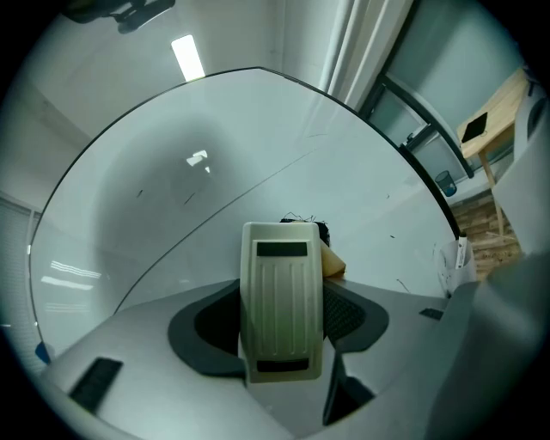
camera to the spot @ (282,300) distance pls
Use a full sentence.

The spot @ (282,300) is at a depth of 0.083 meters.

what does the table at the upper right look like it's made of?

it looks like it's made of light-coloured wood.

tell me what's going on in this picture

a fisheye view from a gripper shows a pale ridged object between its dark fingers, in front of a big glossy white board with a few dark marks, with a wooden table off to the right.

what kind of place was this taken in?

it looks like an indoor room, maybe an office or lab, with a ceiling light on.

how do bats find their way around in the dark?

many bats use echolocation, making high-pitched calls and listening for the echoes.

